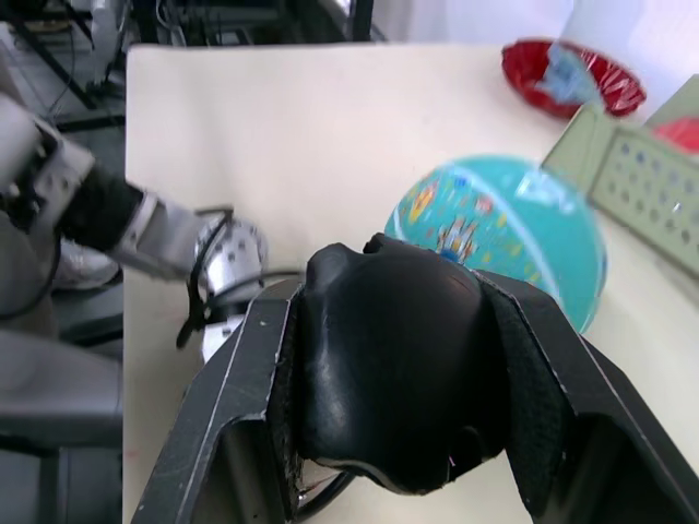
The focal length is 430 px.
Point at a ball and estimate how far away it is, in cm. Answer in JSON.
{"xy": [494, 213], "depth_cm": 27.4}
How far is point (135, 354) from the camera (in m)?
0.356
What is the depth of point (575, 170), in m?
0.508
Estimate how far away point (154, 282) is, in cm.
40.4
